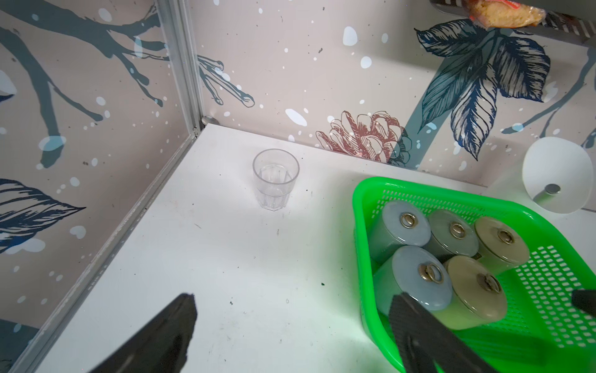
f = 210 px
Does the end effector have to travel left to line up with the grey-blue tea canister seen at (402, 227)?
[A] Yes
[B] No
[B]
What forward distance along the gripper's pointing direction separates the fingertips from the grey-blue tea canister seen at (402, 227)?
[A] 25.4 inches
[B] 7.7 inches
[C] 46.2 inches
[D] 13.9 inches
[B]
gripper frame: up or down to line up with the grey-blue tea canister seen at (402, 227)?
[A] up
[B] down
[B]
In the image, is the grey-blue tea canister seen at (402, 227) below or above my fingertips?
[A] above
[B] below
[A]
